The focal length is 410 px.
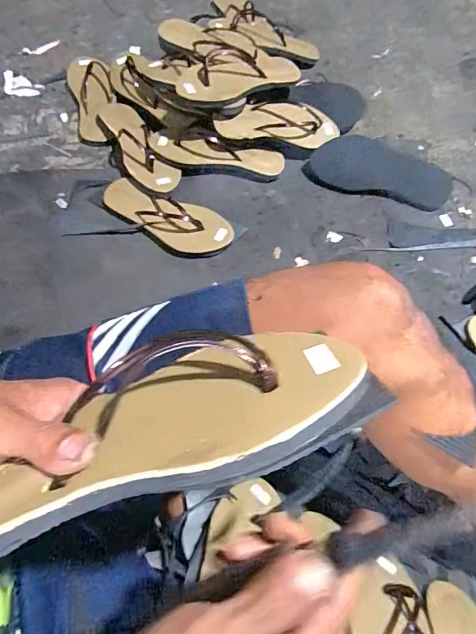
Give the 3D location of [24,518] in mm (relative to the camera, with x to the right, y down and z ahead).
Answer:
(-97, 92, 198)

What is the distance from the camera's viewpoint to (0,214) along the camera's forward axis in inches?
27.97

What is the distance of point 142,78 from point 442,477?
31.80 inches

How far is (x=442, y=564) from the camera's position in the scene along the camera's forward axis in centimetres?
51.8

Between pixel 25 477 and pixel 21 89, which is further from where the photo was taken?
pixel 21 89

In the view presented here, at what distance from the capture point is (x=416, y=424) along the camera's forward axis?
13.83 inches

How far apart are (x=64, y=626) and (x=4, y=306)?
1.561 feet

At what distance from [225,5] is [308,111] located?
417mm

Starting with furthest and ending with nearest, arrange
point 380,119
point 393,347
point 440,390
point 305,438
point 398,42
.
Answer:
point 398,42 > point 380,119 > point 440,390 > point 393,347 > point 305,438

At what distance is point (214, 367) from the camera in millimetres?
248

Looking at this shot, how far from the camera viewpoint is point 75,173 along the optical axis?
745 mm

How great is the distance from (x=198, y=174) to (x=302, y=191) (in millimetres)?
192

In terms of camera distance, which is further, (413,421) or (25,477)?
(413,421)

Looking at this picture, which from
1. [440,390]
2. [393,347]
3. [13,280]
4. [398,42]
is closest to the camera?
[393,347]

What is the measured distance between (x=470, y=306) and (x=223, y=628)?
1.970ft

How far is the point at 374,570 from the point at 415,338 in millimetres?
327

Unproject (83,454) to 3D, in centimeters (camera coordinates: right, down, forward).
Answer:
(-7.3, 6.5, 20.2)

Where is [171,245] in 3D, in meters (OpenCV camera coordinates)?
(-0.111, -0.123, 0.686)

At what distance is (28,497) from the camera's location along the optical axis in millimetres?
206

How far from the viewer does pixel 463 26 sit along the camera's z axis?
0.886 m

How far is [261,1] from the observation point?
0.950m

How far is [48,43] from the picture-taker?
86.9cm

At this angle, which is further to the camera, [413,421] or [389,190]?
[389,190]
